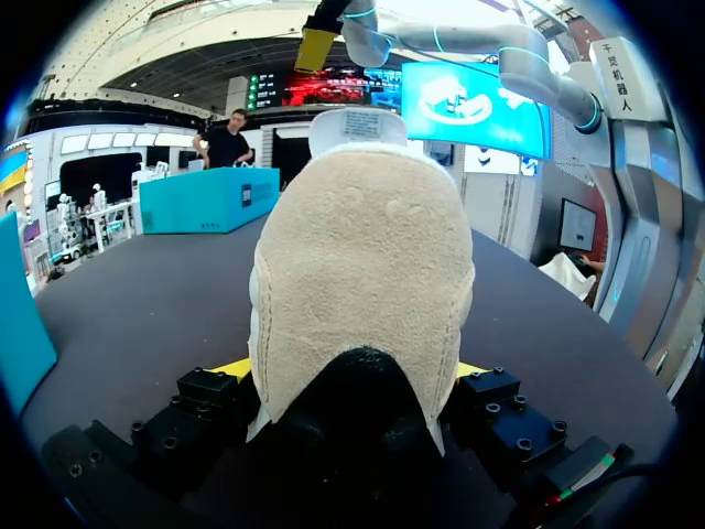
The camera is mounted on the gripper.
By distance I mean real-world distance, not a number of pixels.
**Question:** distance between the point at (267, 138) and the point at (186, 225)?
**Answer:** 579.8 centimeters.

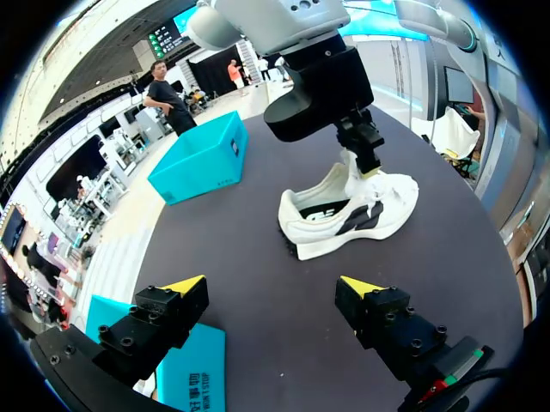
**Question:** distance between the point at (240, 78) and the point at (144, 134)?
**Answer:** 453.0 centimeters.

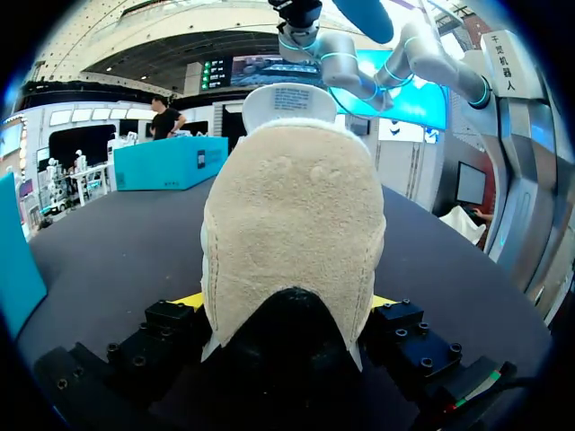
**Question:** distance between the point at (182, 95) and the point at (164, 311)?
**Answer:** 813.5 centimeters.

